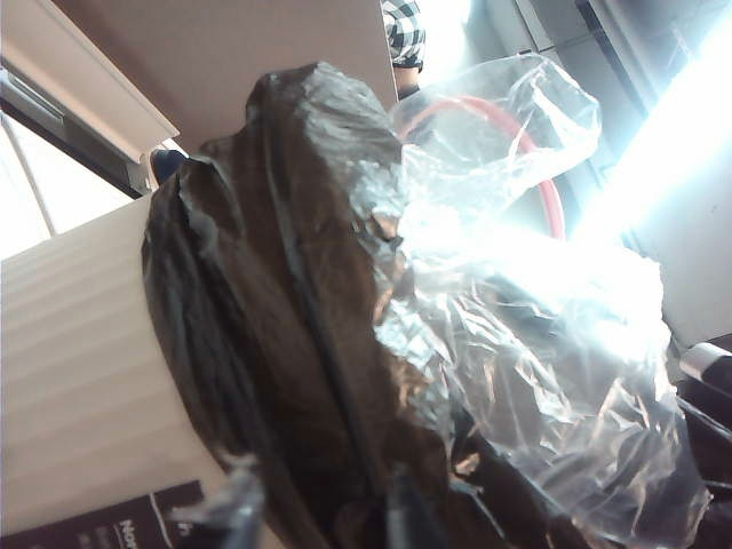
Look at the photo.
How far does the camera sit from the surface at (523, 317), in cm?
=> 17.9
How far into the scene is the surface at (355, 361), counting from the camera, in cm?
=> 10.6
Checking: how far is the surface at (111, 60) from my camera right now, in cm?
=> 57.5
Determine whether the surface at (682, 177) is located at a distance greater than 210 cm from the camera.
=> yes
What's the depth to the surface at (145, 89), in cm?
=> 63.6
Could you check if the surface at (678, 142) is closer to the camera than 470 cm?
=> yes
